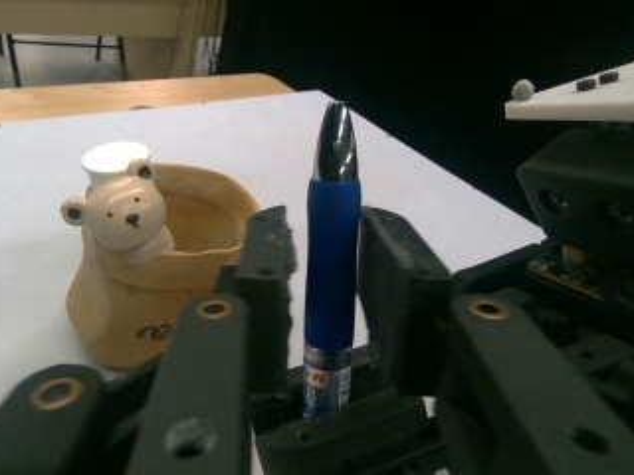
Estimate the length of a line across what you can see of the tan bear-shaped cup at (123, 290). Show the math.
Real size ≈ 10.1 cm
Edge pixels: (94, 358), (178, 164)
Size in the image = √((178 − 94)² + (358 − 164)²) = 211 px
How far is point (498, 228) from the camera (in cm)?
42.5
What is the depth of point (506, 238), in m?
0.41
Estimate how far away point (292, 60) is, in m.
1.30
